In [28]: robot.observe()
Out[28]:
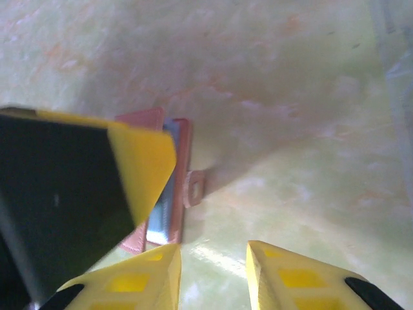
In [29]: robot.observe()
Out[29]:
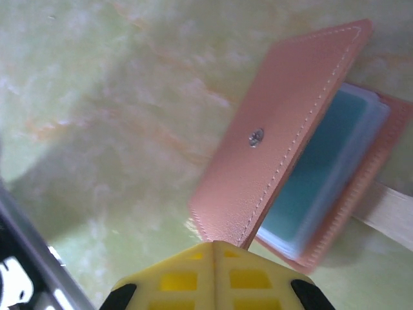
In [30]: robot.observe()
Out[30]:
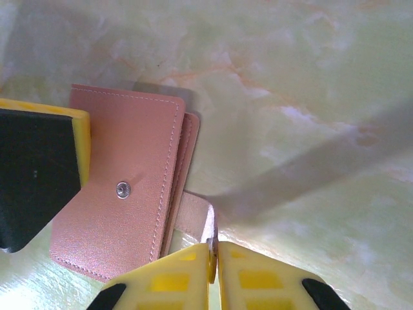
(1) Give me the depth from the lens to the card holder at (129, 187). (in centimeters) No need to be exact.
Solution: 14 cm.
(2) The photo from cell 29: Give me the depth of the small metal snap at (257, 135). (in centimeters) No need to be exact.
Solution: 12 cm.
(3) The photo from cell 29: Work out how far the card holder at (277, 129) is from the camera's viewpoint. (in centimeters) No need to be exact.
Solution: 11 cm.
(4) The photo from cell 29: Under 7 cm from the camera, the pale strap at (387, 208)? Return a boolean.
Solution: False
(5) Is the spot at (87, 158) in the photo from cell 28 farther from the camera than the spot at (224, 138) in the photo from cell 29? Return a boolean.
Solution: False
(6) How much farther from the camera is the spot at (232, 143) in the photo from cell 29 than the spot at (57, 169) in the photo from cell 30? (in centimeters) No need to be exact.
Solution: 4 cm.
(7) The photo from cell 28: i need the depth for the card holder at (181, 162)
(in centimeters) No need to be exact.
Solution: 20 cm.
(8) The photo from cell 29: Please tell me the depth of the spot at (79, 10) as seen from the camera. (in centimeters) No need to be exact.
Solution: 24 cm.
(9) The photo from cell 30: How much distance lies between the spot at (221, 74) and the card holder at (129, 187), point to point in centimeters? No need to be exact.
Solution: 8 cm.
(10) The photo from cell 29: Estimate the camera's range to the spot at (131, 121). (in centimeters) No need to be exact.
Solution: 20 cm.
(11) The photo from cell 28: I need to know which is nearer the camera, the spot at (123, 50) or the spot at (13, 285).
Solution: The spot at (13, 285).
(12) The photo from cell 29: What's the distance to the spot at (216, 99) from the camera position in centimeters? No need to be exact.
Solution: 17 cm.
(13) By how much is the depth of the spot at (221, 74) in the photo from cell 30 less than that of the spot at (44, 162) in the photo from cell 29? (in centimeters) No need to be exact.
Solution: 12 cm.
